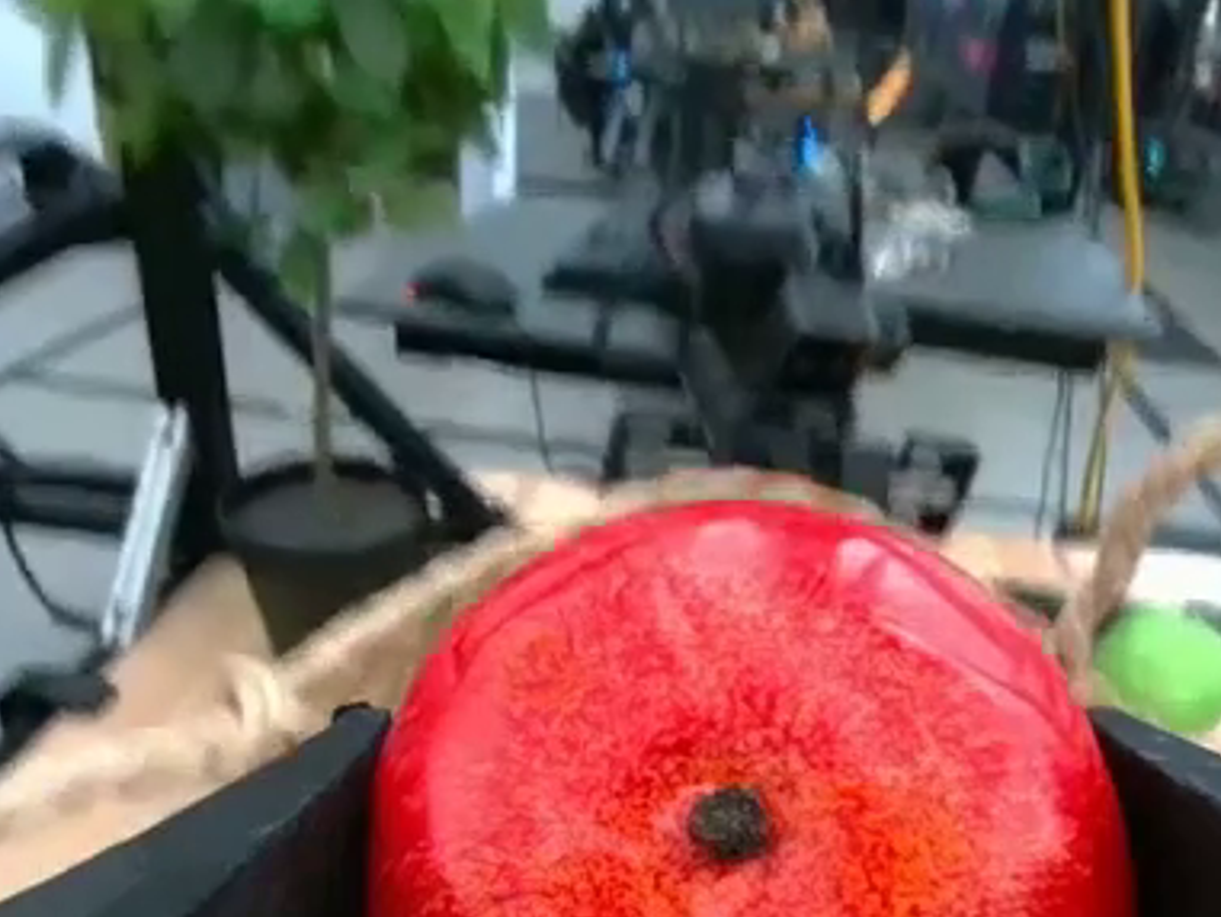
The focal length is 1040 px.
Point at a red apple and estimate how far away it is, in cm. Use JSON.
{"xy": [754, 886], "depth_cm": 7.9}
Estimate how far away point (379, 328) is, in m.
1.024
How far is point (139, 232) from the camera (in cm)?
59.9
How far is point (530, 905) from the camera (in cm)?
7.9
